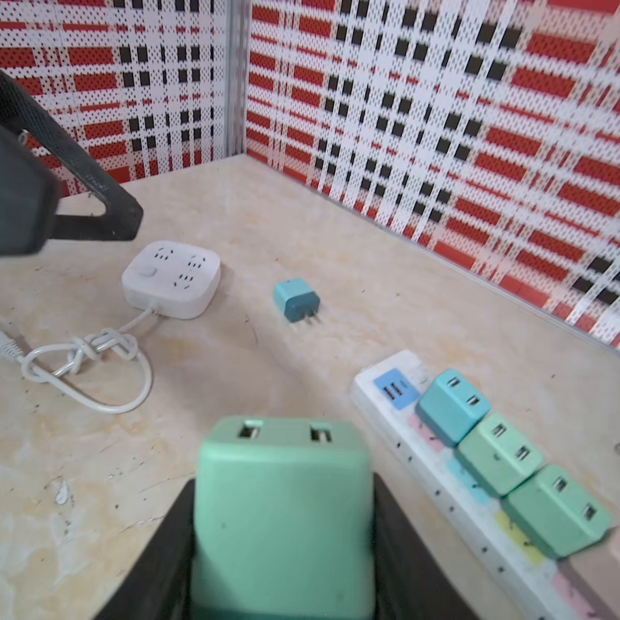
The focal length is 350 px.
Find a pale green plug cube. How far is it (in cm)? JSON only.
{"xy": [494, 450], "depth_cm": 24.4}
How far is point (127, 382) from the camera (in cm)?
32.8
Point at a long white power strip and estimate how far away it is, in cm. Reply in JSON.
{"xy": [546, 597], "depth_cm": 22.1}
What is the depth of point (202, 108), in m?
0.726
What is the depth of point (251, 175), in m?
0.700
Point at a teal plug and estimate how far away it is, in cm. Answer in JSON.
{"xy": [298, 302], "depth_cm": 40.2}
